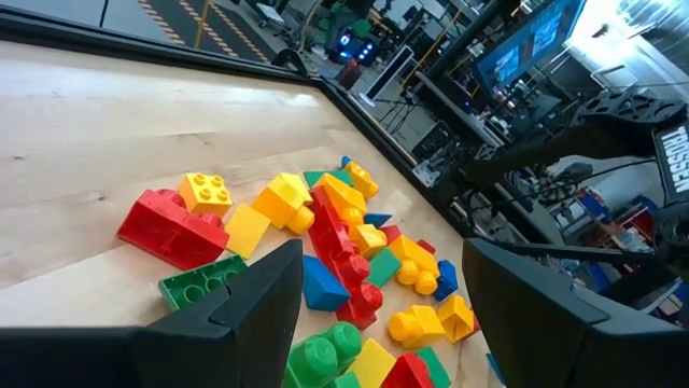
The spot at [668, 18] — depth? [metres]

Approx. 3.96m.

How far is the spot at [455, 365] away from the spot at [609, 191]? [metres]

Approx. 5.90m.

Tell which is farther away: the spot at [517, 99] or the spot at [353, 41].

The spot at [353, 41].

The spot at [265, 97] — depth? [metres]

Approx. 0.56m.

What's the depth of the spot at [609, 191] in this frame? [metres]

Approx. 4.99m.

Would you say the spot at [524, 207] sits under 2m away from the camera? True or false?

True.

